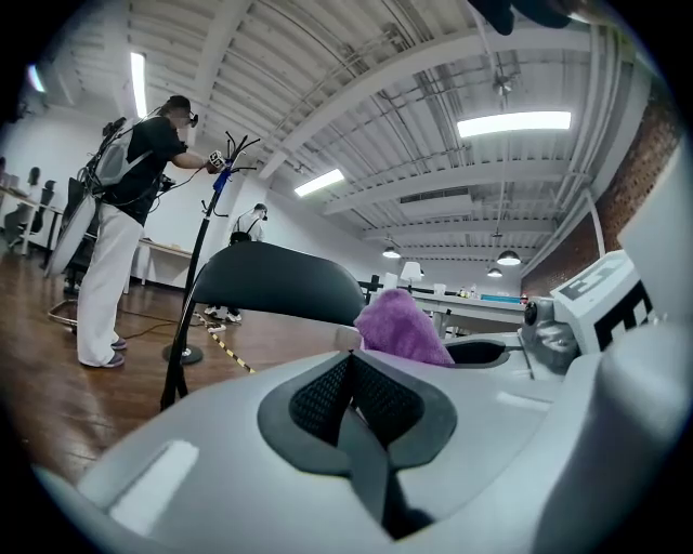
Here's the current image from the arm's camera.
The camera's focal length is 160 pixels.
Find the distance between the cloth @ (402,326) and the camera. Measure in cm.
12.1 cm

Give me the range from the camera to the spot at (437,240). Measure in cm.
457.1 cm

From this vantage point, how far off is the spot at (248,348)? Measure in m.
1.307 m

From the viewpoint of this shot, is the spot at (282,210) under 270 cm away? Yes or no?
no

